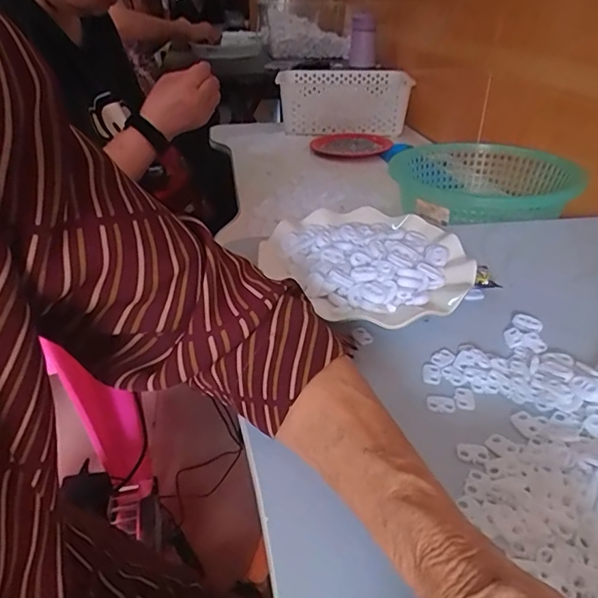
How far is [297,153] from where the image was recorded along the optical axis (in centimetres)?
106.8

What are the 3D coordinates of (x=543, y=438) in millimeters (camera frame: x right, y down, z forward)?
(147, 84, 299)

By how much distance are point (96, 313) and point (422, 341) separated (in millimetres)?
239

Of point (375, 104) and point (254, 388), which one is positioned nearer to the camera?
point (254, 388)

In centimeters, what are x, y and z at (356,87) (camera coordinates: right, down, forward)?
(14.8, -55.0, 129.7)

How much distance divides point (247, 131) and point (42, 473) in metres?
1.07

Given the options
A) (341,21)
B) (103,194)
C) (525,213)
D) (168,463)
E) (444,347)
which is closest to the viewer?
(103,194)

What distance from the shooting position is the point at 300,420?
10.46 inches

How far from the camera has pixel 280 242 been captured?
46.8 centimetres

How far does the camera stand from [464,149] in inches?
29.91

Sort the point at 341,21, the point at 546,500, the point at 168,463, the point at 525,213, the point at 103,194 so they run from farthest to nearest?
1. the point at 341,21
2. the point at 168,463
3. the point at 525,213
4. the point at 546,500
5. the point at 103,194

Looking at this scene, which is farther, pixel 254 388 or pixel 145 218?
pixel 254 388

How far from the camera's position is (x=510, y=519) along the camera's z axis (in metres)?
0.25

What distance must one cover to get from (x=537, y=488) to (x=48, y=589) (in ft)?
0.85

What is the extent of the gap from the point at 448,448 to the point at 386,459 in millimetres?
91

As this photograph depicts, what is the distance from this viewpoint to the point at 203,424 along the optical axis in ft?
3.85

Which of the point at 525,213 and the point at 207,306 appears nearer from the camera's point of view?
the point at 207,306

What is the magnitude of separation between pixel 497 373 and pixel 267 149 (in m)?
0.86

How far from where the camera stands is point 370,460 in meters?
0.23

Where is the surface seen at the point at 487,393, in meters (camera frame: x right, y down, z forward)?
(0.128, 0.064, 0.337)

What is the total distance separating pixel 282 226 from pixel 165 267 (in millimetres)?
238

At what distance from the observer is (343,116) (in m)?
1.25

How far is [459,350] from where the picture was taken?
36.9 centimetres
